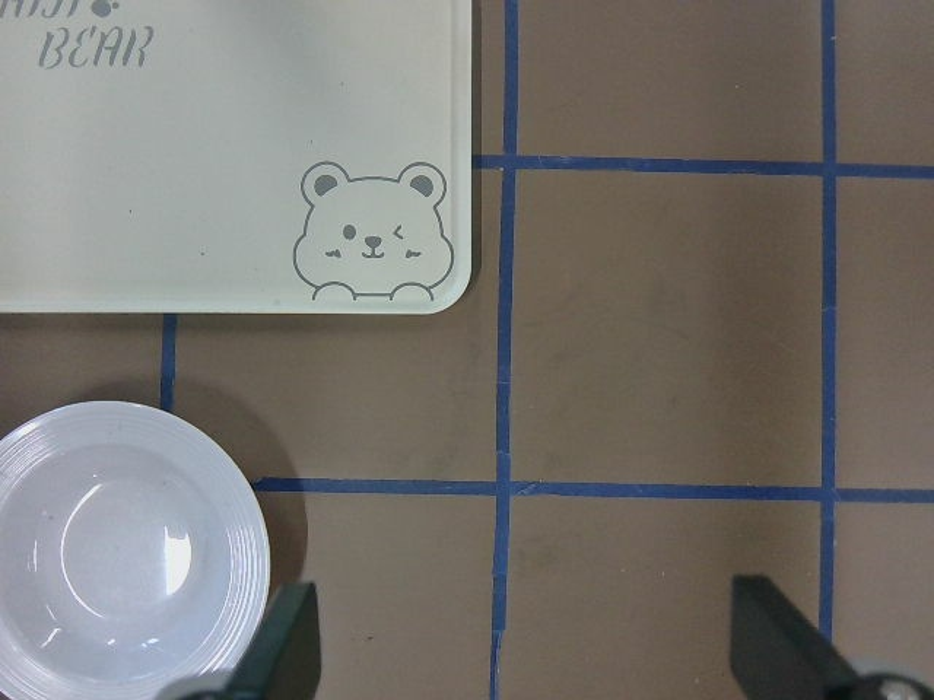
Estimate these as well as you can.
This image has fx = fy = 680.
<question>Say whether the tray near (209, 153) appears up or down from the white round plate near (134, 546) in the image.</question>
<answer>up</answer>
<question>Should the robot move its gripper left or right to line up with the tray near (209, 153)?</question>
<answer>left</answer>
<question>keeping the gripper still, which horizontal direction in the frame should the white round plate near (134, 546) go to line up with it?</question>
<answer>right</answer>
